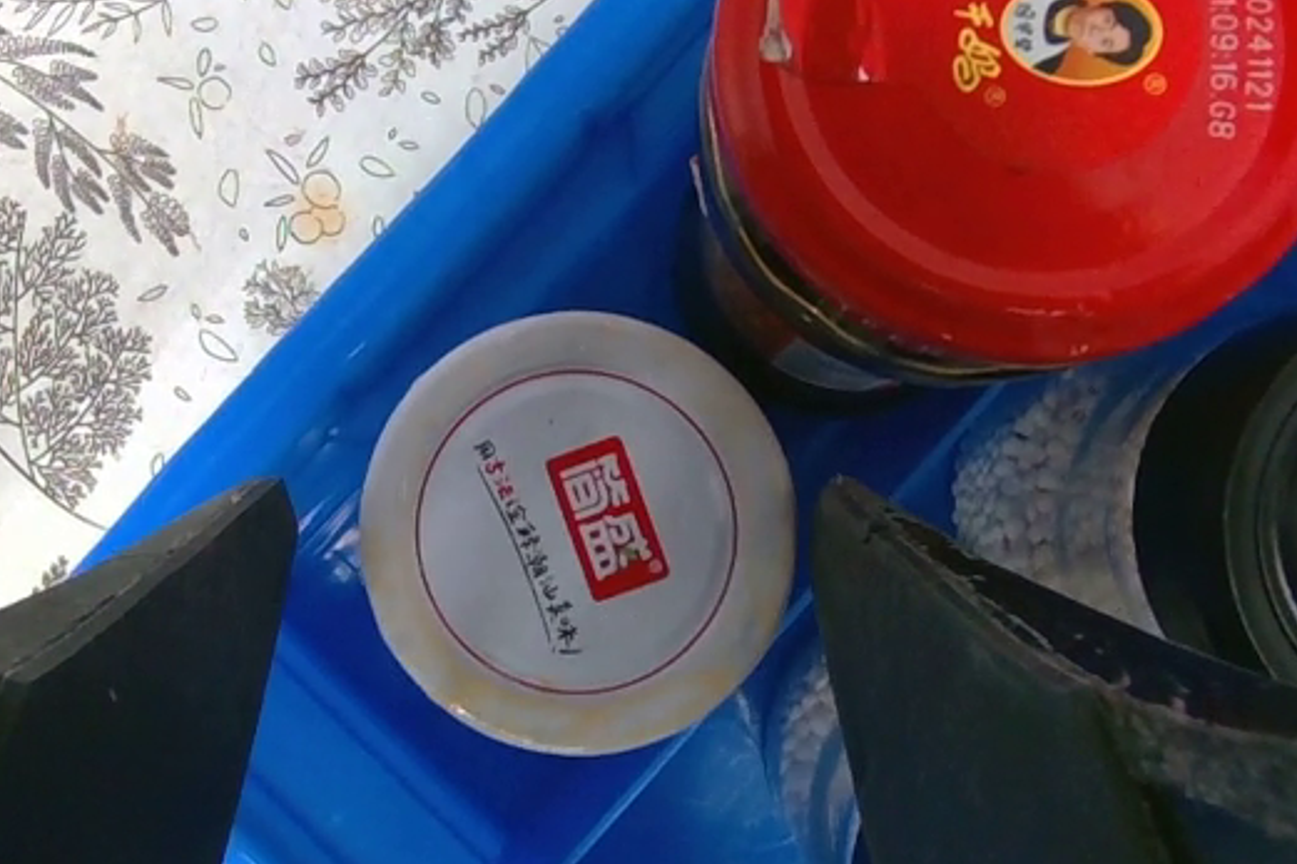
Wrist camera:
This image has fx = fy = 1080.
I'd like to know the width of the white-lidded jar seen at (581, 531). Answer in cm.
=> About 5.9 cm, judging by the image.
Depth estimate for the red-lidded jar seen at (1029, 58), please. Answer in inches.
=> Somewhere near 4.3 in.
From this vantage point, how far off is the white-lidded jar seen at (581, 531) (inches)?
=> Its depth is about 5.8 in.
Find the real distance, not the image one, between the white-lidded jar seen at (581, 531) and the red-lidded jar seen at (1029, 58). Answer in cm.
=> It comes to 8.0 cm.
